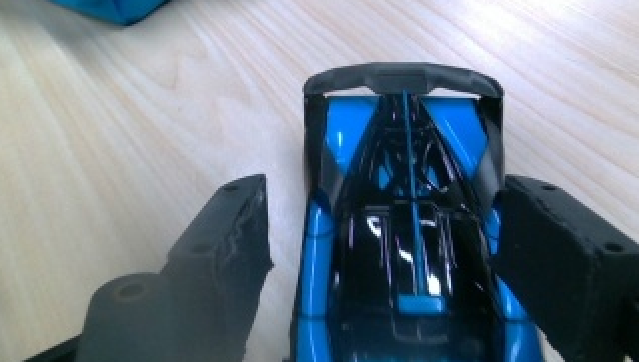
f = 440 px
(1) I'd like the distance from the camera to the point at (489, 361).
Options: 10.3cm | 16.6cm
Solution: 10.3cm
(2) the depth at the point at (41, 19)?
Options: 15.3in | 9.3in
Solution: 9.3in
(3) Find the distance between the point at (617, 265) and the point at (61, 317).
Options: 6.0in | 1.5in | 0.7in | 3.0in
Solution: 6.0in
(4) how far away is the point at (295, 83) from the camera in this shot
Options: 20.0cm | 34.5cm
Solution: 20.0cm
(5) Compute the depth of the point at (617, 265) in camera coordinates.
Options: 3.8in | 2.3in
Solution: 2.3in
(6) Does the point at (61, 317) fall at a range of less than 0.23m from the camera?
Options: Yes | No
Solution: Yes
